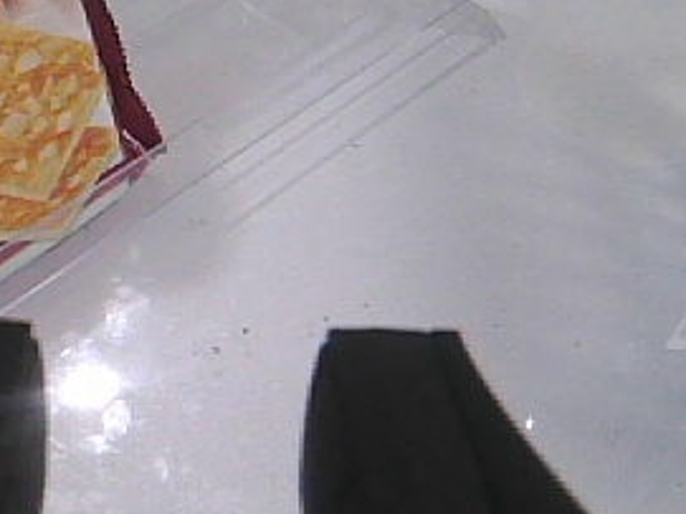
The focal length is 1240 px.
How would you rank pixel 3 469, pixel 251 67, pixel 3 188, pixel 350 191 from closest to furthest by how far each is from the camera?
pixel 3 469, pixel 3 188, pixel 350 191, pixel 251 67

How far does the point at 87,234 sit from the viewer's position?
1.418 feet

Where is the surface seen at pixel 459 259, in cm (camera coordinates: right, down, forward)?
(4.0, 0.0, 44.3)

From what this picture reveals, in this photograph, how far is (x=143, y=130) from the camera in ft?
1.391

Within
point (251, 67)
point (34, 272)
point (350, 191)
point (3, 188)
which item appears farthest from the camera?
point (251, 67)

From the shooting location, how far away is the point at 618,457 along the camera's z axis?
1.322 feet

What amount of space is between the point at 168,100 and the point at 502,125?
0.129 m

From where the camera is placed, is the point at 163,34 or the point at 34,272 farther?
the point at 163,34

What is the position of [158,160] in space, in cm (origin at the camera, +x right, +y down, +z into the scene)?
(-6.8, -3.5, 45.7)

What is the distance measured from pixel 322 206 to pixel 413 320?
2.19 inches

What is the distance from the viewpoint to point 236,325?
0.416 m

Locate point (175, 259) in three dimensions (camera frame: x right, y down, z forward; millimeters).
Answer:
(-58, 1, 430)

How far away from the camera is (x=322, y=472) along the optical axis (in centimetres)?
10.7

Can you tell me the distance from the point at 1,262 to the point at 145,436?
0.074 m

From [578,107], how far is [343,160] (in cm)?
9.7

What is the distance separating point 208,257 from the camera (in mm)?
433

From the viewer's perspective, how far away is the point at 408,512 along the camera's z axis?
91 millimetres

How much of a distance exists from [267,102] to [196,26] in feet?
0.170

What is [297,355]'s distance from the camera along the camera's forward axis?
412 mm

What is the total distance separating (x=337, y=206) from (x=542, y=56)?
0.388ft

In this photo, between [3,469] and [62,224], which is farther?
[62,224]

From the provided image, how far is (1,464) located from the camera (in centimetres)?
9.1

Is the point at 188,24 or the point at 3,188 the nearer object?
the point at 3,188
